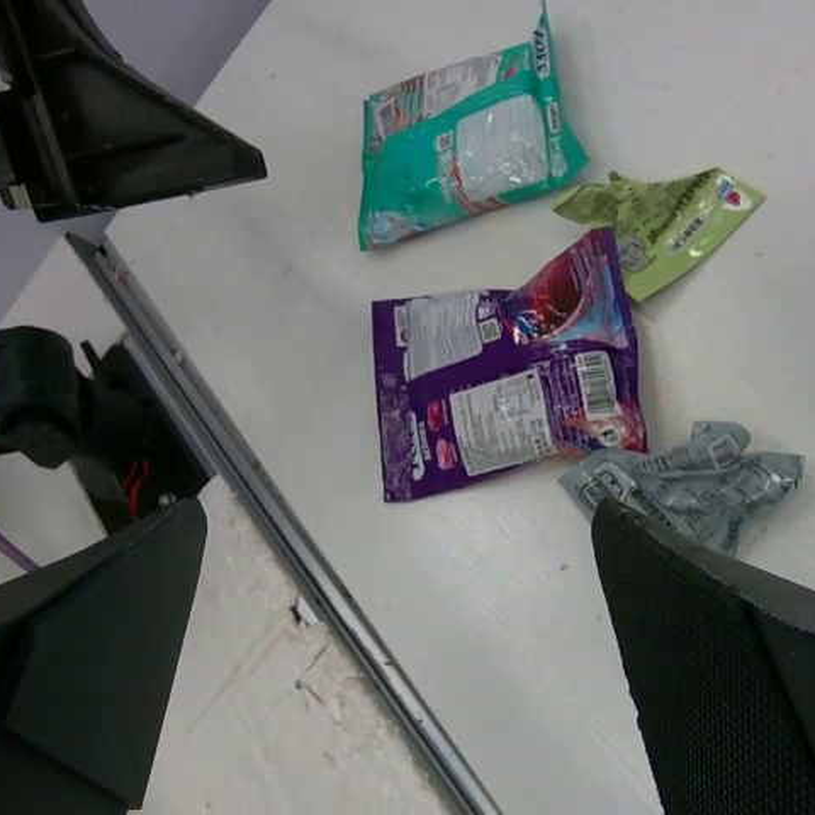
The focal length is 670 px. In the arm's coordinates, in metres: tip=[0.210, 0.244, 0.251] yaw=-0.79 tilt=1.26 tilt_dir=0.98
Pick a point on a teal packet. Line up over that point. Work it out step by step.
Teal packet: at (467, 140)
Where the gripper would land: (641, 579)
Error right in the image: about -0.070 m
Error up in the image: about 0.280 m
Image right, in the arm's axes = (cos(yaw), sin(yaw)) = (cos(-0.79), sin(-0.79)) = (0.704, -0.710)
Image up, in the arm's axes = (-sin(yaw), cos(yaw)) = (0.710, 0.704)
Move = error right * image right + error up * image up = -0.070 * (0.704, -0.710) + 0.280 * (0.710, 0.704) = (0.150, 0.247) m
Goal = tip + move = (0.210, 0.244) + (0.150, 0.247) = (0.360, 0.491) m
Distance to move = sqrt(0.150^2 + 0.247^2) = 0.289 m
Lined up already (within 0.02 m)? 0.289 >= 0.02, so no
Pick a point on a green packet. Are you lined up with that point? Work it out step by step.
Green packet: at (668, 224)
Where the gripper would land: (641, 579)
Error right in the image: about 0.039 m
Error up in the image: about 0.193 m
Image right, in the arm's axes = (cos(yaw), sin(yaw)) = (cos(-0.79), sin(-0.79)) = (0.704, -0.710)
Image up, in the arm's axes = (-sin(yaw), cos(yaw)) = (0.710, 0.704)
Move = error right * image right + error up * image up = 0.039 * (0.704, -0.710) + 0.193 * (0.710, 0.704) = (0.164, 0.108) m
Goal = tip + move = (0.210, 0.244) + (0.164, 0.108) = (0.374, 0.352) m
Distance to move = sqrt(0.164^2 + 0.108^2) = 0.196 m
Lined up (within 0.02 m)? 0.196 >= 0.02, so no
